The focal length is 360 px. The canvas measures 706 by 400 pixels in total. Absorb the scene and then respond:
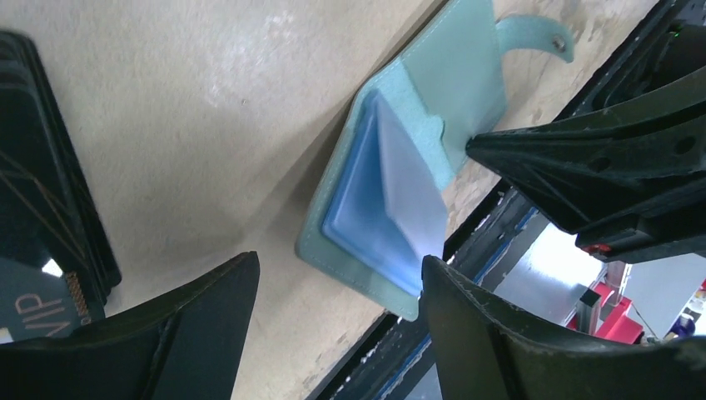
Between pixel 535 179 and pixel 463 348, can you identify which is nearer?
pixel 463 348

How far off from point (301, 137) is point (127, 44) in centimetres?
6.9

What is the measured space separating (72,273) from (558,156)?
209 mm

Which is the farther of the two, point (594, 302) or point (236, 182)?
point (594, 302)

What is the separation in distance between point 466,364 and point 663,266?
2686 mm

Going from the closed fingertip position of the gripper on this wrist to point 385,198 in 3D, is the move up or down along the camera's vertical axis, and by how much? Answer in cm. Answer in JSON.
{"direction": "up", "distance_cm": 2.6}

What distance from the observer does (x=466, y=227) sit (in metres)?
0.287

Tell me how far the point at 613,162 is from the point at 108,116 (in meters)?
0.198

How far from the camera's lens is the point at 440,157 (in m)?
0.216

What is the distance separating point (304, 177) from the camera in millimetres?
164

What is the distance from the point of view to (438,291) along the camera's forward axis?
0.380ft

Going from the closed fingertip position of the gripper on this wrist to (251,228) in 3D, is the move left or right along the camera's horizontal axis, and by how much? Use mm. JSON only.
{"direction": "left", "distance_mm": 40}

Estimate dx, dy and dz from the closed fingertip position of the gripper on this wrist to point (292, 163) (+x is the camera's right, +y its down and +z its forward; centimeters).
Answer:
(-2.1, -4.1, 0.9)

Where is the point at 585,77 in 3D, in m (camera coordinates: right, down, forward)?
(0.194, -0.107, 0.302)

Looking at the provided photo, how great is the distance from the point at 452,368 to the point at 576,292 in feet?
2.191

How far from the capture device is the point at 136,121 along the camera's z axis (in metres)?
0.113

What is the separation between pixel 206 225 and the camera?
5.69 inches

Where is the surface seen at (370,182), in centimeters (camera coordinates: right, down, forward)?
(0.5, -0.9, 15.2)

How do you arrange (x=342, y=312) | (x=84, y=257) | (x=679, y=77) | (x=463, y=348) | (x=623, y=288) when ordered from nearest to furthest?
(x=463, y=348), (x=84, y=257), (x=342, y=312), (x=679, y=77), (x=623, y=288)

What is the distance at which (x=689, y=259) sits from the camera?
6.830 feet

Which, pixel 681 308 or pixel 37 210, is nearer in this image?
pixel 37 210

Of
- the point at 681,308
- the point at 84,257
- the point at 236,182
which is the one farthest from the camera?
the point at 681,308

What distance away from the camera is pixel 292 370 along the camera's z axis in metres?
0.225

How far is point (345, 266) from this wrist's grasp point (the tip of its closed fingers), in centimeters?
0.3

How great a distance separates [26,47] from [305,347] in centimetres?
19.3

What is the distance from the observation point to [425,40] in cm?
16.6

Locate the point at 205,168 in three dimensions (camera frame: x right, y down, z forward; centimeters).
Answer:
(-5.7, -1.3, 13.4)
